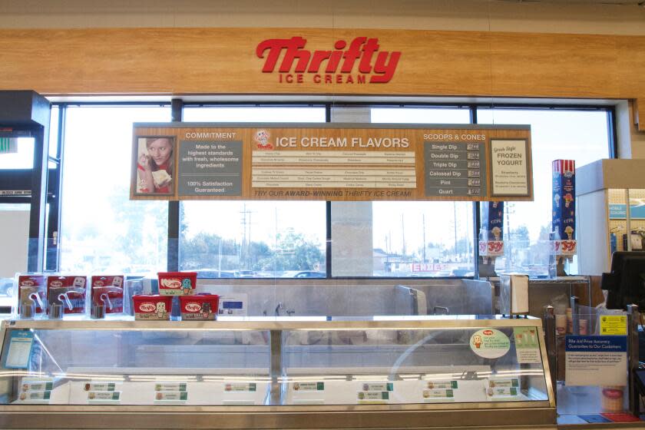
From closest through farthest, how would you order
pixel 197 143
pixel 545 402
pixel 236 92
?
pixel 545 402 → pixel 197 143 → pixel 236 92

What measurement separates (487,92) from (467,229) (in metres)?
1.29

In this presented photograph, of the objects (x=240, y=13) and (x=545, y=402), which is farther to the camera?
(x=240, y=13)

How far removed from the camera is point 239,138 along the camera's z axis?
2.98 m

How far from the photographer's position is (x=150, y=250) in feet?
14.7

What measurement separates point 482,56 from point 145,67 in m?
2.93

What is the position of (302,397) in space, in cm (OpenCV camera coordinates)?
(-9, 83, 215)

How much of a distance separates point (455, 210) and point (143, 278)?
297 cm

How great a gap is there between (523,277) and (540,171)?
2607 millimetres

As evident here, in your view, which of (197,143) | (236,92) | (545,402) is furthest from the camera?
(236,92)

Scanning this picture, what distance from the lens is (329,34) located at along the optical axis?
412 centimetres

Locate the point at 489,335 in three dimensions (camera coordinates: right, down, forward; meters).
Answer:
(0.80, 0.58, 2.28)

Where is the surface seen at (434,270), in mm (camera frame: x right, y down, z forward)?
(999, 494, 4211)

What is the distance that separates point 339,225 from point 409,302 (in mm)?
1246

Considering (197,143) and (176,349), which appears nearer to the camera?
(176,349)

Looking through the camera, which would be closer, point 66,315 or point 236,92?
point 66,315

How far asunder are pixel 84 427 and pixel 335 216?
283 centimetres

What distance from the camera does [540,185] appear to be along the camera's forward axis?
4641 millimetres

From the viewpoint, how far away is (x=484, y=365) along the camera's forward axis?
2.27m

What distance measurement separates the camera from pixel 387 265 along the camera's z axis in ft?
13.8

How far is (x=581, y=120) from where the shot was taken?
4.72 metres

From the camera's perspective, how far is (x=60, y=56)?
13.4 ft

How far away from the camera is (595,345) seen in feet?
8.14
